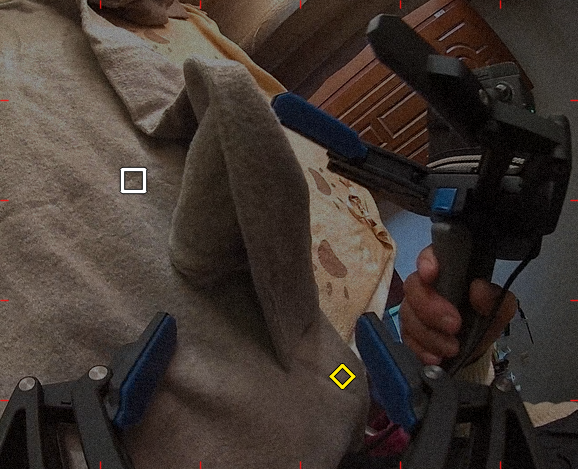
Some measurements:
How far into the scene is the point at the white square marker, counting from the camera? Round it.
That's 5 inches.
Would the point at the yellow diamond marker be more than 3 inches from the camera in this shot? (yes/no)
Yes.
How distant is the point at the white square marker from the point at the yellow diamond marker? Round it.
I'd say 7 inches.
